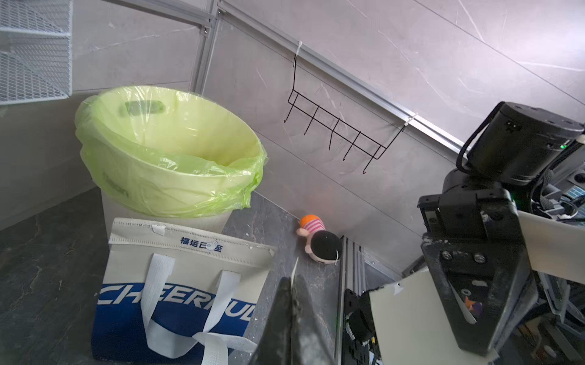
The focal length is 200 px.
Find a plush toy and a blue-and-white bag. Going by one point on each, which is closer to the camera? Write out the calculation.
Plush toy: pixel (324, 244), depth ≈ 63.6 cm
Blue-and-white bag: pixel (183, 276), depth ≈ 27.2 cm
Depths: 27.2 < 63.6
Answer: blue-and-white bag
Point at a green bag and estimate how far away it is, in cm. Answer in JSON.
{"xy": [173, 156], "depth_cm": 26.9}
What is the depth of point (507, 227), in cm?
15.2
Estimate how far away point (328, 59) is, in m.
0.588
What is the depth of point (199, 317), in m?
0.298
